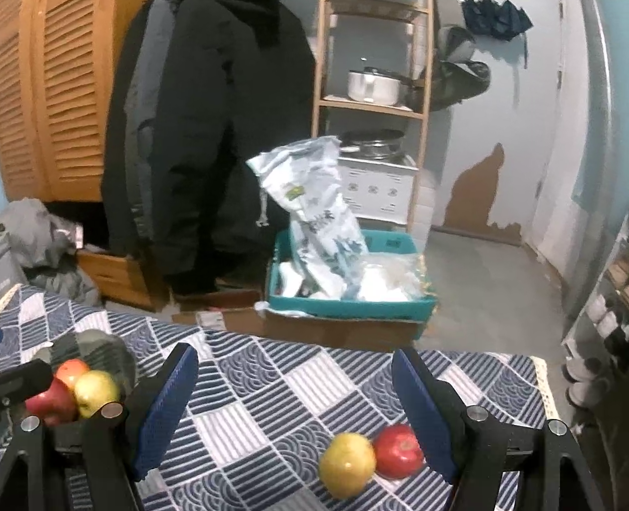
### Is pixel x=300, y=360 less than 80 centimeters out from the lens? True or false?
true

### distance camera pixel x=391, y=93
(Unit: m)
It's roughly 0.743 meters from the lens.

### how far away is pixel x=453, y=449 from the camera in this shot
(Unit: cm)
Pixel x=453, y=449 sits about 6.1 centimeters away.

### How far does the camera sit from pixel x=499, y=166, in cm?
Approximately 145.0 centimeters.

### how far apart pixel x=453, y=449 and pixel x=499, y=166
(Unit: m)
Close to 1.797 meters.

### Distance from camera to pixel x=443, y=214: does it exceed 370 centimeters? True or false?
false

